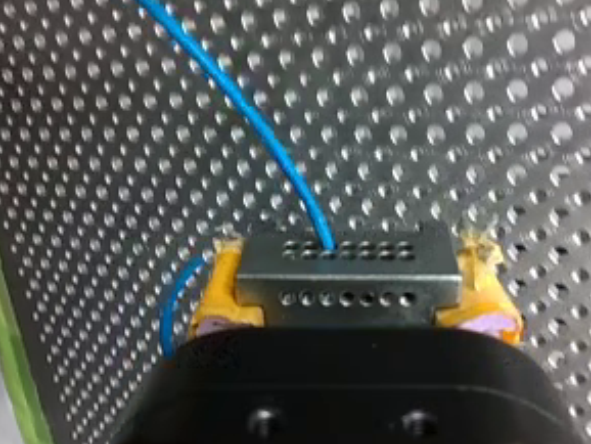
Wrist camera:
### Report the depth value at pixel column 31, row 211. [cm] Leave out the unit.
48.1

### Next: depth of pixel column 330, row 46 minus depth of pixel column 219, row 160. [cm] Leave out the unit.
-6.2

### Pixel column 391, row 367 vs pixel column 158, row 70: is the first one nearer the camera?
Yes.

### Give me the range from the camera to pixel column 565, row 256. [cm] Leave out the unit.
29.4

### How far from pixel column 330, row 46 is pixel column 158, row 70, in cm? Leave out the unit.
11.4

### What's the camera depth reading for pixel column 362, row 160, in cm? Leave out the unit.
32.8

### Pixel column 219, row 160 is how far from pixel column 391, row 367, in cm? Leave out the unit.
30.5

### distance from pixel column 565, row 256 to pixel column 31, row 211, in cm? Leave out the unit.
38.1

